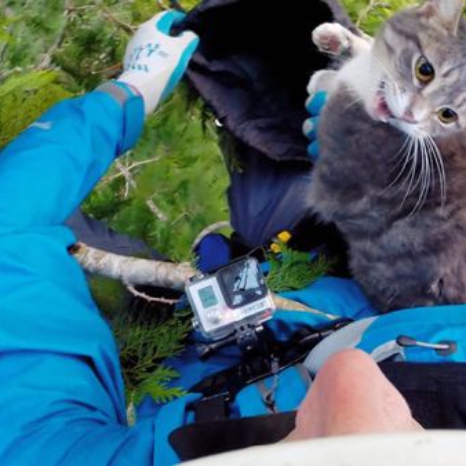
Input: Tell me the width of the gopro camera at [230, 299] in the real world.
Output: around 74 mm
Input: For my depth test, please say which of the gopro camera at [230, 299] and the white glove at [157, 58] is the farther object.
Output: the white glove
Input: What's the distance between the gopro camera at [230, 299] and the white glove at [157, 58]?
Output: around 299 mm
